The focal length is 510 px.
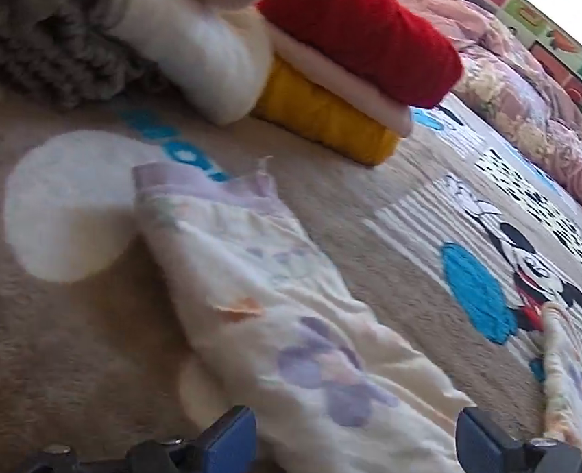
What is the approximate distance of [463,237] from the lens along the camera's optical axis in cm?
45.8

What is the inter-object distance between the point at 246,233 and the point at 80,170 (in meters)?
0.088

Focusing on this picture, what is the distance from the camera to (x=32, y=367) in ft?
0.484

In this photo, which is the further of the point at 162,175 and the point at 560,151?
the point at 560,151

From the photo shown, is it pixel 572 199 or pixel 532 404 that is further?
pixel 572 199

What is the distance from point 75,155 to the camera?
0.778 feet

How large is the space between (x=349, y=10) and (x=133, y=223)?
23.5 cm

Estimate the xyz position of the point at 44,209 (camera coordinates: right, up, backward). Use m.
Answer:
(-0.105, 0.014, -0.200)

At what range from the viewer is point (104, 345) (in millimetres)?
170

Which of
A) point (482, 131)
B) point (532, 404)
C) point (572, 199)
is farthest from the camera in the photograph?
point (572, 199)

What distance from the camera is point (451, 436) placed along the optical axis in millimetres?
205

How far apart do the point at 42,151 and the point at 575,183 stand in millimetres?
1431

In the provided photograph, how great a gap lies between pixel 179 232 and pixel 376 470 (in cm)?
11.6

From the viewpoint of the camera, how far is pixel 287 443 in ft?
0.534

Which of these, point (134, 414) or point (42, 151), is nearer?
point (134, 414)

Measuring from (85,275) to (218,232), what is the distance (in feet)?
0.189

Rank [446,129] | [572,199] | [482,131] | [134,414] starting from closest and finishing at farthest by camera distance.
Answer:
[134,414], [446,129], [482,131], [572,199]

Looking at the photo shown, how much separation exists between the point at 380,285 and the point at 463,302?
8.2cm

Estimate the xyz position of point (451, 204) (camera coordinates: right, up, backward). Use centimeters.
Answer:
(16.7, 3.6, -51.9)

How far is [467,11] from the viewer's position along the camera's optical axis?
1.492 meters

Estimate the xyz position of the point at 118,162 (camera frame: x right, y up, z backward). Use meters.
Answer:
(-0.089, 0.039, -0.251)

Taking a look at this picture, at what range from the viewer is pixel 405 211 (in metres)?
0.421

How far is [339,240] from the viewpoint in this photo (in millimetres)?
316
